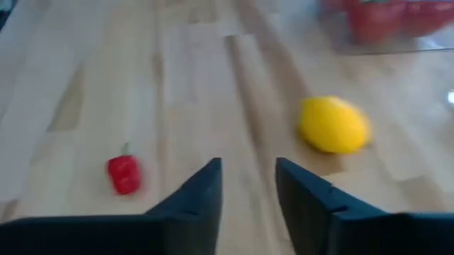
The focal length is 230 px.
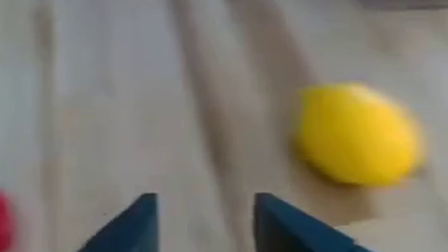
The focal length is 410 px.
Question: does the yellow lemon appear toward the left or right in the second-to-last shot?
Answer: Right

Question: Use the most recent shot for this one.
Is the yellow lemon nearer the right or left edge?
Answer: Right

